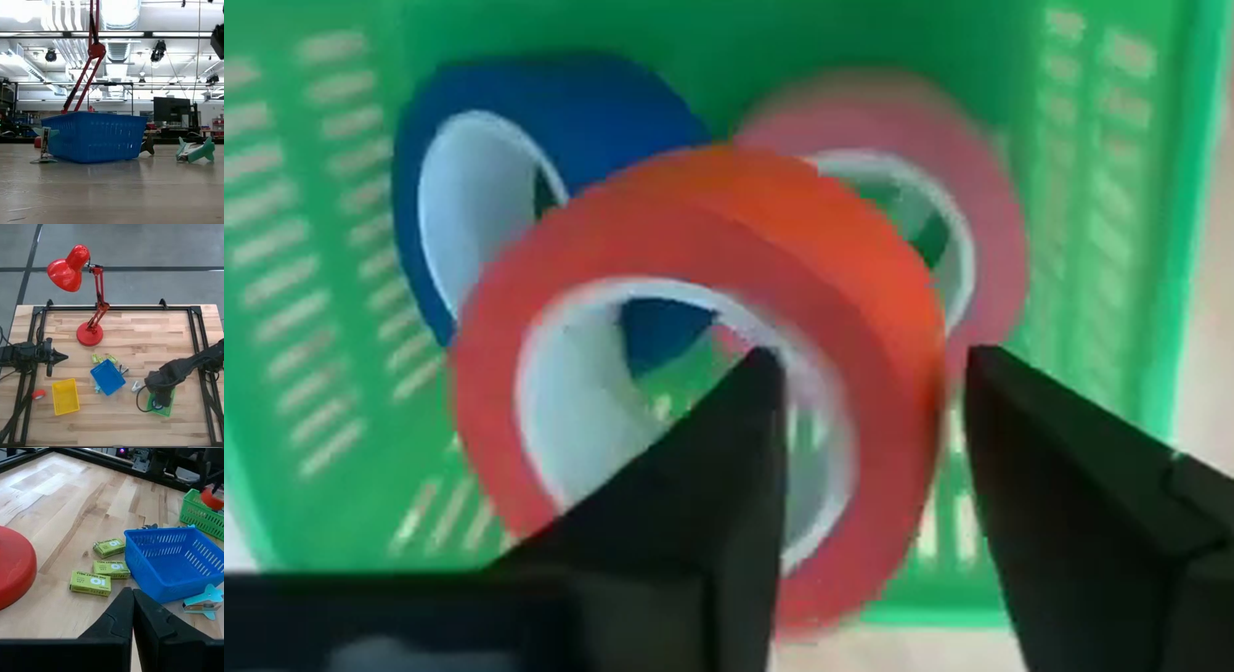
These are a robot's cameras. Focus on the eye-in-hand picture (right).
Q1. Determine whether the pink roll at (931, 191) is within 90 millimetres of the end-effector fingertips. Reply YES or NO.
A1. YES

